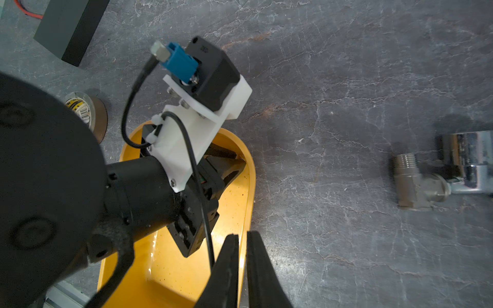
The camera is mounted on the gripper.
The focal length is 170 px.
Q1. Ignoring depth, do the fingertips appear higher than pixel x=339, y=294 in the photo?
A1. yes

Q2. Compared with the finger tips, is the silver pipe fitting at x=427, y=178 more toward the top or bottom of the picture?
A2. top

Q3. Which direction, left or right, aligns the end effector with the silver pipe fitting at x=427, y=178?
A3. right

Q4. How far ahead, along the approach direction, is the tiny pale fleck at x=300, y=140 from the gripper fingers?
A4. 14.0 centimeters

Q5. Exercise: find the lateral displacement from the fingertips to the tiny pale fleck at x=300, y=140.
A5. right by 7.2 centimeters

